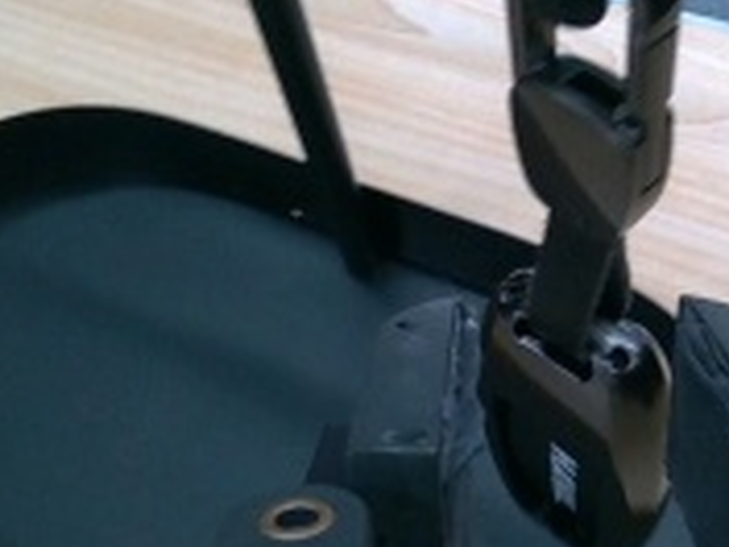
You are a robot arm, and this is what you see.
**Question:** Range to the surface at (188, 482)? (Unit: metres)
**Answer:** 0.269 m

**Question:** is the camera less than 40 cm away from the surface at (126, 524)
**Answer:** yes

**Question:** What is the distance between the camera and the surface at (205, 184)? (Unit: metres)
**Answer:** 0.331 m

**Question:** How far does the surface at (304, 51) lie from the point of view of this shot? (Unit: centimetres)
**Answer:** 22.4 cm

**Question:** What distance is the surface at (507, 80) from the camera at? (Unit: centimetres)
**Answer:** 34.7 cm

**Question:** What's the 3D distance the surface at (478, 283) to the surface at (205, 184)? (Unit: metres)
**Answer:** 0.108 m

